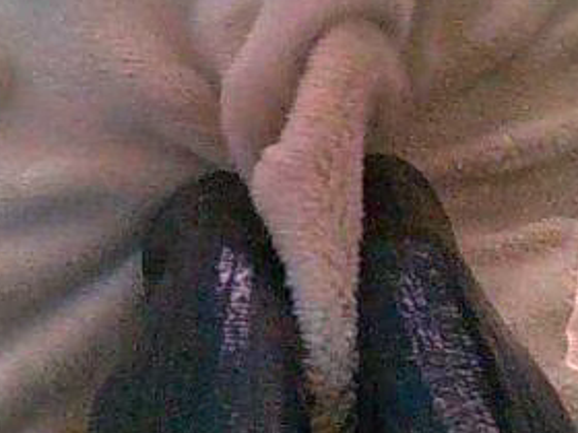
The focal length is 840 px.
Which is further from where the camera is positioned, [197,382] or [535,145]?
[535,145]

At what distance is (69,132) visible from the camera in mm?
94

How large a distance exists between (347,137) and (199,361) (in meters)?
0.02

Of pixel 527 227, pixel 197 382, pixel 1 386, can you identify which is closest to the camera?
pixel 197 382

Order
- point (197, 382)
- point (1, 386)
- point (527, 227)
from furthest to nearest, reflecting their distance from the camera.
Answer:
point (527, 227)
point (1, 386)
point (197, 382)

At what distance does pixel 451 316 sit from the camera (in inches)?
2.56

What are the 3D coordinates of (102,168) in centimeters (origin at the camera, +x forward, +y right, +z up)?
(9.4, -2.1, 0.6)

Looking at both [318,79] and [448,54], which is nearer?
[318,79]

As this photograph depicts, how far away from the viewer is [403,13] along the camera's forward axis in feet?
0.27

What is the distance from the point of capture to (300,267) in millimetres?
68

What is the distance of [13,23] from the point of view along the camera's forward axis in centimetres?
9.6

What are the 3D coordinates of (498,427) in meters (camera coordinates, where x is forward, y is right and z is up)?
(0.060, 0.014, -0.014)

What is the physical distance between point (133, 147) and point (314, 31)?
3.0 cm

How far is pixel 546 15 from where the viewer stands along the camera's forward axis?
0.353ft

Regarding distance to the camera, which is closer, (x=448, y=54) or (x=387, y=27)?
(x=387, y=27)

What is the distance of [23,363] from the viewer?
3.52 inches

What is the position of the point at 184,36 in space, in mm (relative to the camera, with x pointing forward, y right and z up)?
(98, -12, 22)

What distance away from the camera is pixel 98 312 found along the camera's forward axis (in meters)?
0.09

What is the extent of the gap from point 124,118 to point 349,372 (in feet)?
0.14

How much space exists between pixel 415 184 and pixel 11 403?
4.8 cm

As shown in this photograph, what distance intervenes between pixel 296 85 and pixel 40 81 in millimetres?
36

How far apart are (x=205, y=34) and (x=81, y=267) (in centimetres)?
3.2

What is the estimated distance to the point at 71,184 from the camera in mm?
93
